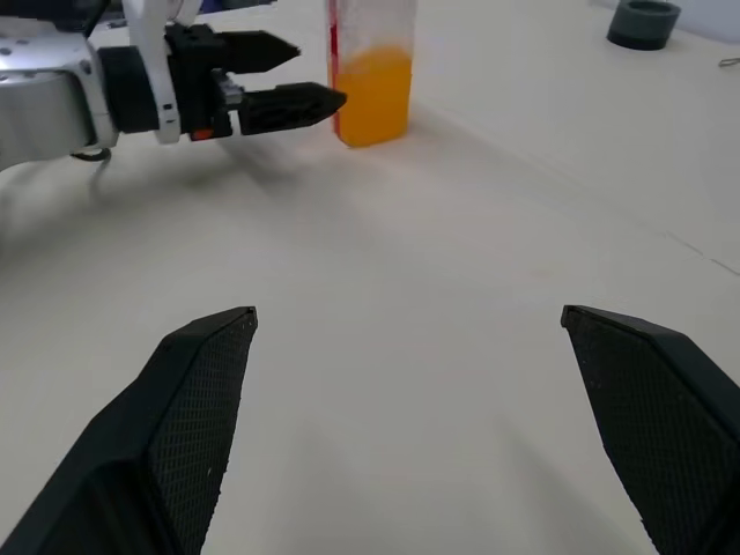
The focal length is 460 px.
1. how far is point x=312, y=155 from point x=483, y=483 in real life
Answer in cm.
25.6 cm or so.
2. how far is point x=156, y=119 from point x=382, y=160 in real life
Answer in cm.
15.2 cm or so.
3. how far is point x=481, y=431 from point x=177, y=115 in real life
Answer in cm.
24.8 cm or so.
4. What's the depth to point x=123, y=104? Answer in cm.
26.5 cm.
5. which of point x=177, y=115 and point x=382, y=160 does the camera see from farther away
Point x=382, y=160, I'd say.
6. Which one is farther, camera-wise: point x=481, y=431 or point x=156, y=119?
Point x=156, y=119, I'd say.
